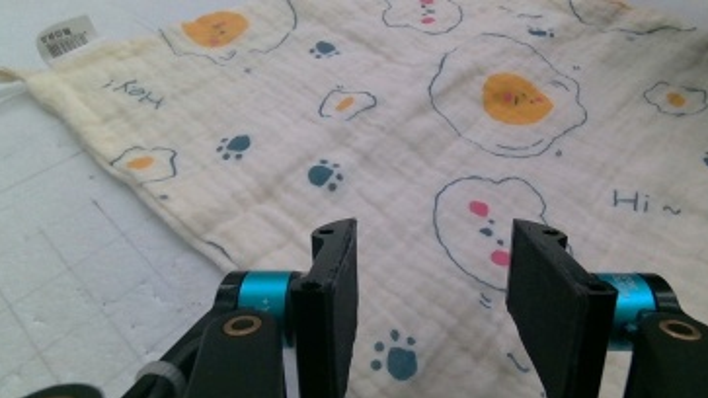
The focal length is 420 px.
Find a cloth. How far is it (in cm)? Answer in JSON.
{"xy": [430, 118], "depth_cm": 20.2}
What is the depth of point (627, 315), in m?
0.074
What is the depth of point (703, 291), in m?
0.147
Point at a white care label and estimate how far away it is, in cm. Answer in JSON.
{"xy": [67, 34], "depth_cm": 24.3}
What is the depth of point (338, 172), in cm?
17.8
